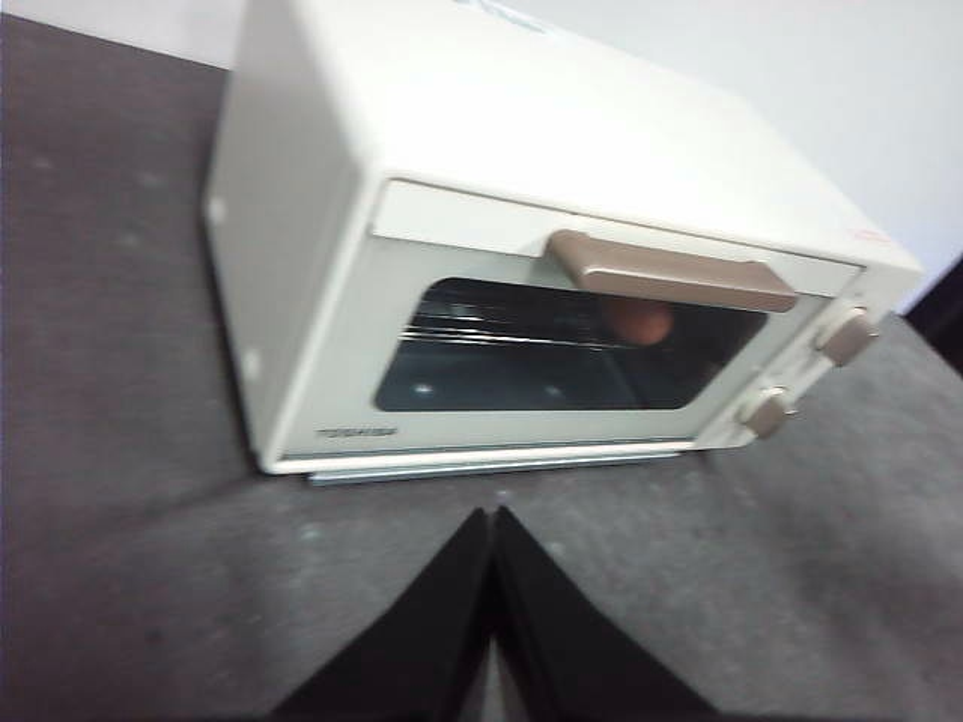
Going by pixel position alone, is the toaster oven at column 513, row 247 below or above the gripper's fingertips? In the 2D image, the toaster oven at column 513, row 247 is above the gripper's fingertips.
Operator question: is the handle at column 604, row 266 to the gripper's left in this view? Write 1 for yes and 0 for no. 0
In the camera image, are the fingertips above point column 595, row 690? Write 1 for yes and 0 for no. 1.
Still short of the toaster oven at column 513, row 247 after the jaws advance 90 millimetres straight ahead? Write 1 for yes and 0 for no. 1
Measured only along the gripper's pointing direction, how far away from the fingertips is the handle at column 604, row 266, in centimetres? About 15.4 centimetres, forward only.
